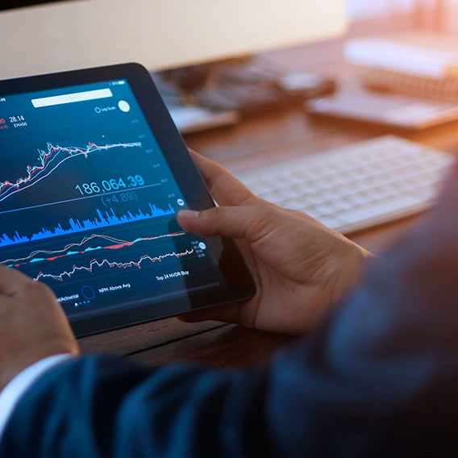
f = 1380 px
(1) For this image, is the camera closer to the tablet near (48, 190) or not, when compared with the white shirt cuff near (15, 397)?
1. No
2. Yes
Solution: 1. No
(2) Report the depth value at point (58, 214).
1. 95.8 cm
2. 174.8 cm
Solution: 1. 95.8 cm
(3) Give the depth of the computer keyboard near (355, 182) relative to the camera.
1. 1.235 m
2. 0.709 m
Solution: 1. 1.235 m
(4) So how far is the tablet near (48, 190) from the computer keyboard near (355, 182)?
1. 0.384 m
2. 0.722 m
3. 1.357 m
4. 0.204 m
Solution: 1. 0.384 m
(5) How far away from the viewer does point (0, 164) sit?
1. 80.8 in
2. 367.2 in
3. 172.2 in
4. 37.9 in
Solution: 4. 37.9 in
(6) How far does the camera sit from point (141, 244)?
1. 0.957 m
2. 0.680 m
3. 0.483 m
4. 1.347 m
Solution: 1. 0.957 m
